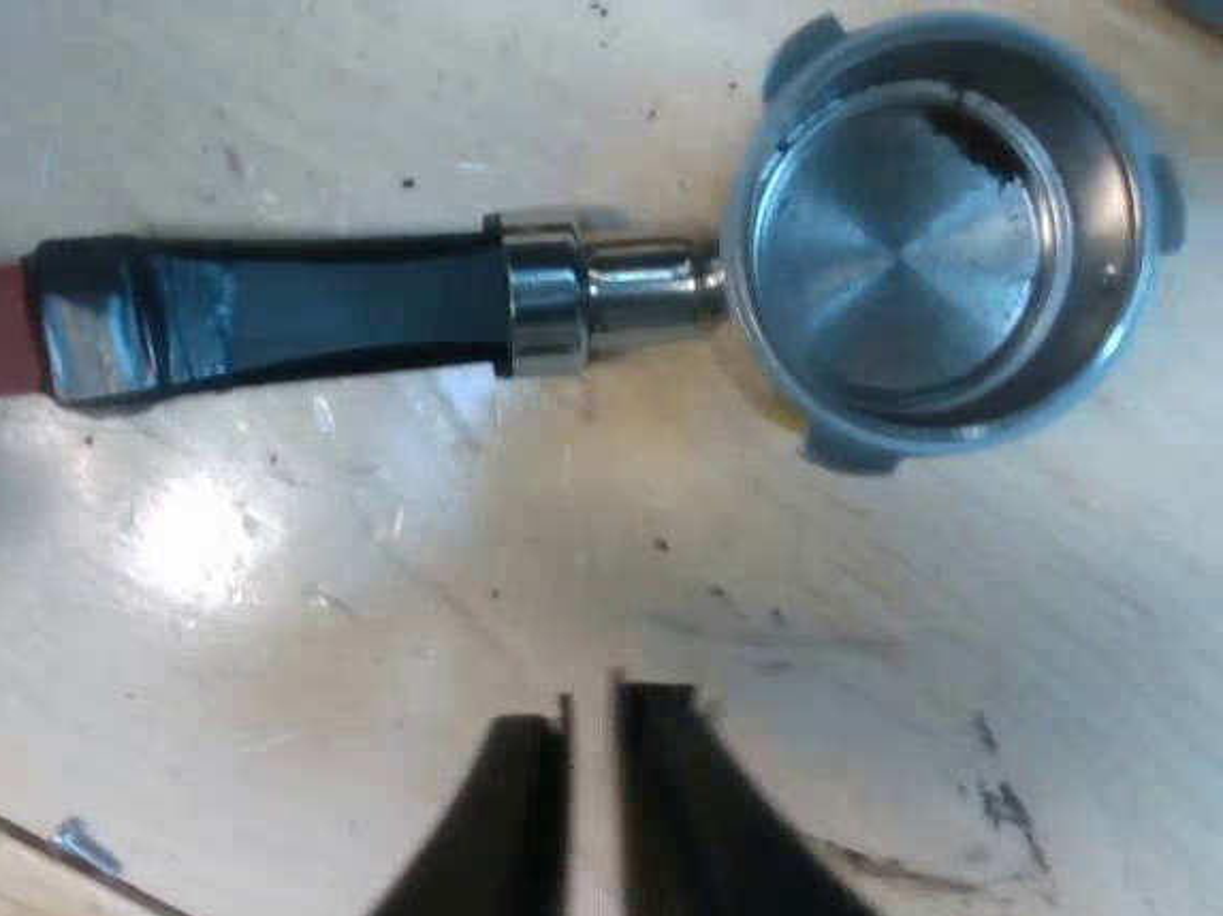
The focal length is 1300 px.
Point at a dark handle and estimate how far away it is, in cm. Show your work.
Pixel: (144, 319)
Edge pixels: (41, 324), (509, 290)
Span in pixels = √((509 - 41)² + (324 - 290)²) = 469 px
True span ≈ 7.0 cm
Distance from the camera = focal length · true span / span in pixels = 1300 · 7.0 / 469 = 19.4 cm
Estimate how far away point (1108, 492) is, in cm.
22.2
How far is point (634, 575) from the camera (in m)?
0.227
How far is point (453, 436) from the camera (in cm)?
22.5
